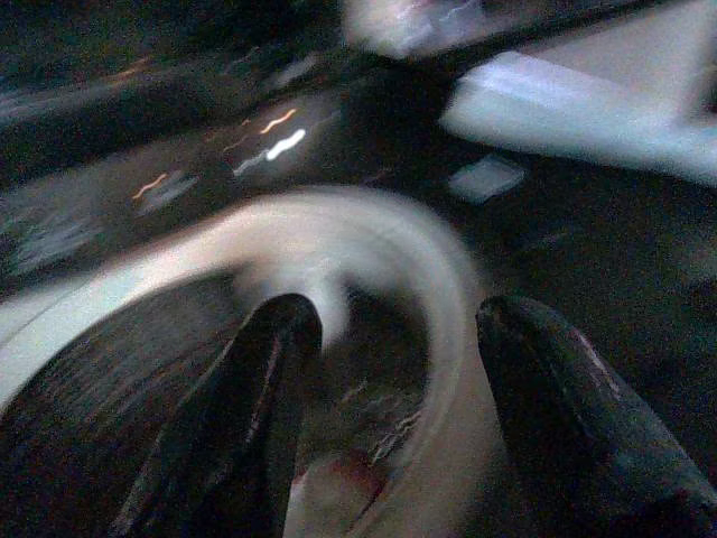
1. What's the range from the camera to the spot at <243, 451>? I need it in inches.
The camera is 2.4 inches from the spot at <243, 451>.
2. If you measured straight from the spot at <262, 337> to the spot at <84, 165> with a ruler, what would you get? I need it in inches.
Just about 12.2 inches.
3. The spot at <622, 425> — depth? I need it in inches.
It's 2.4 inches away.
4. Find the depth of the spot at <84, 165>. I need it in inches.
Looks like 12.6 inches.
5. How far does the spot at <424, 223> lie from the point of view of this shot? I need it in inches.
Approximately 15.2 inches.
